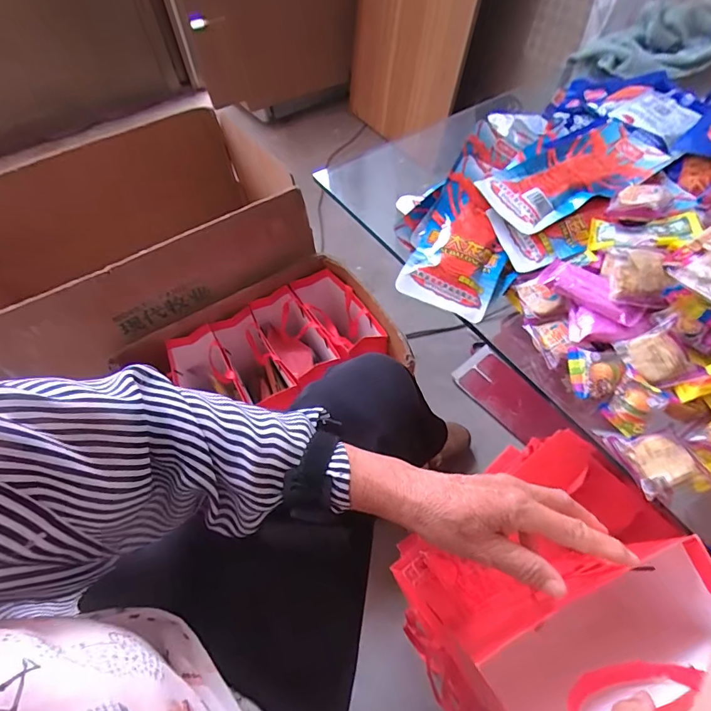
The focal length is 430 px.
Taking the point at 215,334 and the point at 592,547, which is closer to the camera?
the point at 592,547

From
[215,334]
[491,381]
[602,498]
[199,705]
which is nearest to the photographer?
[199,705]

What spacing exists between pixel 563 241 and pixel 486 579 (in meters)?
0.420

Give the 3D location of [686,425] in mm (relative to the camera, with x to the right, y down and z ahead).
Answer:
(289, 61, 378)

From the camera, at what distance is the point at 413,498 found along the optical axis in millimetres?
320

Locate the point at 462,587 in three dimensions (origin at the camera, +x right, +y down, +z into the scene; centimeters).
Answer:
(13.7, 29.8, 55.6)

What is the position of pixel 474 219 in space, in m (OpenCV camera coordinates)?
(0.139, -0.160, 0.507)

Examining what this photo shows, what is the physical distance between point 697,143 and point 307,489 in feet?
1.854

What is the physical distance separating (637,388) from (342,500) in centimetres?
27.1

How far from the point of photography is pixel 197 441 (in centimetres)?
31.8

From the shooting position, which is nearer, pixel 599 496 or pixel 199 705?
pixel 199 705

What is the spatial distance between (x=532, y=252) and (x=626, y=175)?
153 mm

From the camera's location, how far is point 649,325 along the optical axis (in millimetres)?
394

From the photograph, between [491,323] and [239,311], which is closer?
[239,311]

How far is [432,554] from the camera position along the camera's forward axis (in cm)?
58.7

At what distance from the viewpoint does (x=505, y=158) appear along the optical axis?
0.552m

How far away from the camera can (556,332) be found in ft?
1.409

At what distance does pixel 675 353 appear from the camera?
37.0 centimetres

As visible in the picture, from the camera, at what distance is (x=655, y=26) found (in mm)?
719

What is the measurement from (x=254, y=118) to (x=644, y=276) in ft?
7.630

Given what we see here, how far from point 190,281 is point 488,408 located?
65.3cm

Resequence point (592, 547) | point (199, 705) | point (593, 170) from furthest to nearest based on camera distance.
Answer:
point (593, 170), point (592, 547), point (199, 705)

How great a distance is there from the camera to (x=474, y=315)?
18.08 inches
